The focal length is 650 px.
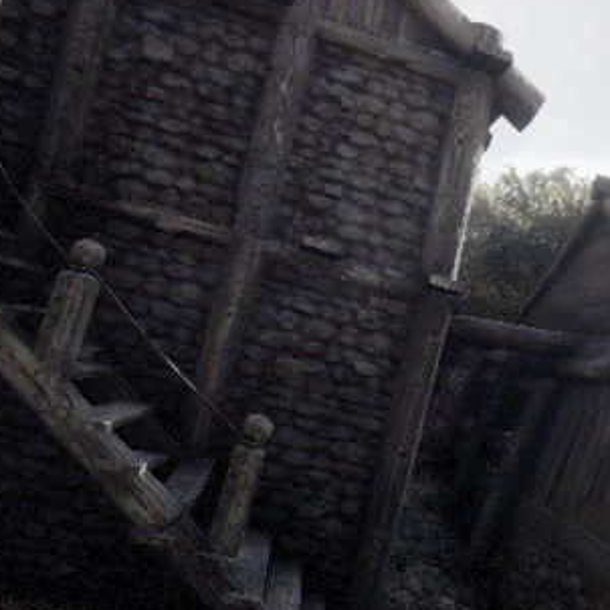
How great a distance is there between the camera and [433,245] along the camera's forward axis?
825 centimetres

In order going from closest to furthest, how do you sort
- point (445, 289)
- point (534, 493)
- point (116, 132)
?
point (445, 289) < point (116, 132) < point (534, 493)

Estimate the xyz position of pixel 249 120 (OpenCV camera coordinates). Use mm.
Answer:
(-638, -2272, 8477)

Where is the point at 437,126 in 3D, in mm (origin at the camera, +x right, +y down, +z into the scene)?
(1773, -2322, 8566)

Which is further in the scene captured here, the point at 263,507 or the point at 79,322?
the point at 263,507

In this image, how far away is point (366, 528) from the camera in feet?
26.8

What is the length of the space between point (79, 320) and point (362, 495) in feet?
13.9

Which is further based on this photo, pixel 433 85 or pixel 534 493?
pixel 534 493

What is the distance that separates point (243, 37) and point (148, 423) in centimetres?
492

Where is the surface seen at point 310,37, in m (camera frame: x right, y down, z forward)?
(0.12, -3.31, 8.47)

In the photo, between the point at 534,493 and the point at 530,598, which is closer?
the point at 530,598

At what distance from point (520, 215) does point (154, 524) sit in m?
14.4

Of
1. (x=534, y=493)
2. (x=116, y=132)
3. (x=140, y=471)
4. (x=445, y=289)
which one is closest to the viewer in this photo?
(x=140, y=471)

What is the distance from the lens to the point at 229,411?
26.9ft

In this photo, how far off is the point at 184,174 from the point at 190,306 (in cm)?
162

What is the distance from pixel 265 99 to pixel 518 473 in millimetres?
7164

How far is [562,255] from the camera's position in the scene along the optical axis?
12.3 metres

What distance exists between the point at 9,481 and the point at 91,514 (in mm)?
1017

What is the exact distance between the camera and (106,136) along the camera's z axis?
8430 millimetres

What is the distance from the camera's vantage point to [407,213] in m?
8.45

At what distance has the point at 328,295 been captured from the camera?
831 cm

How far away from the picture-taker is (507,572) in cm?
965

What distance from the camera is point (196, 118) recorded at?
334 inches
